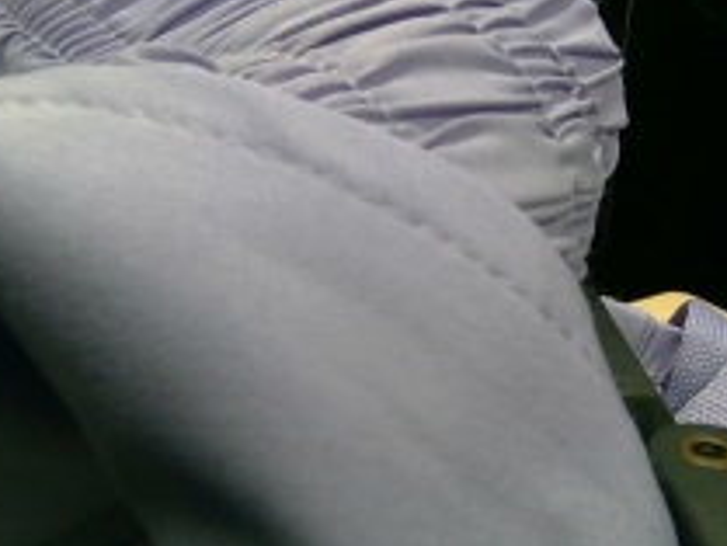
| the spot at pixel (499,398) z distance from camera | 65 mm |
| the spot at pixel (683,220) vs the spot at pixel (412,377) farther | the spot at pixel (683,220) |
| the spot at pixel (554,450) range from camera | 65 mm |
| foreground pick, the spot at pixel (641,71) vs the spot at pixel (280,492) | the spot at pixel (280,492) |
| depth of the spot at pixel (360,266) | 65 mm |
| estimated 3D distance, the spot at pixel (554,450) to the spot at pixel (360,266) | 23 mm |
